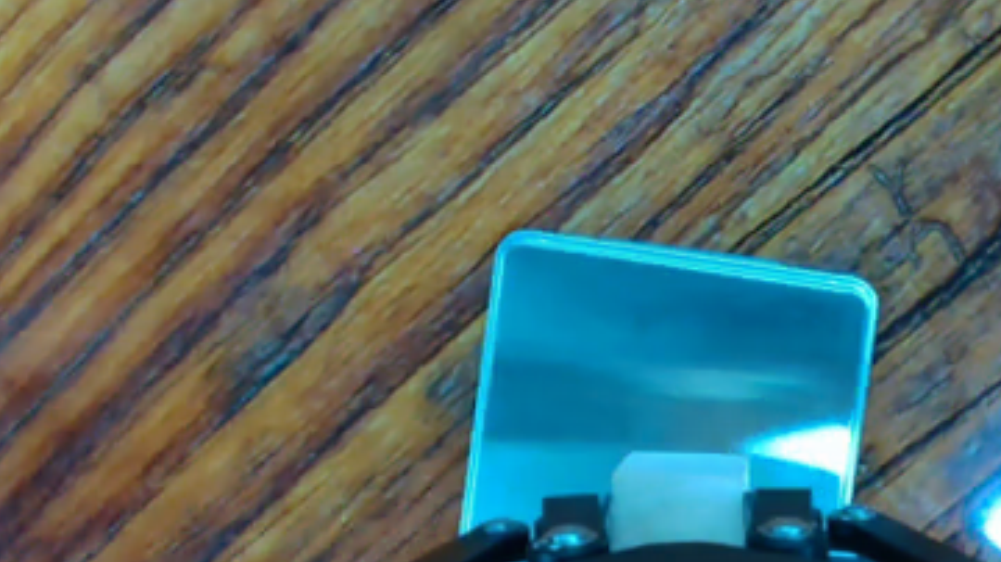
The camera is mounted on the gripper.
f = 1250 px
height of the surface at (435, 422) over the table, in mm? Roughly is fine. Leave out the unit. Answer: 0
